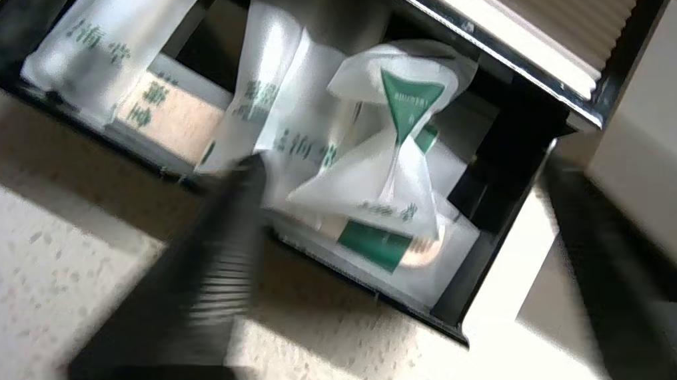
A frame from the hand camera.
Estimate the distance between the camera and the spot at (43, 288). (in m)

I'd estimate 0.200 m.

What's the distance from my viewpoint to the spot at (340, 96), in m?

The camera is 0.166 m from the spot at (340, 96).

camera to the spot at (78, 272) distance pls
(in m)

That's 0.202 m.

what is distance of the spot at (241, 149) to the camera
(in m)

Roughly 0.171 m from the viewpoint.

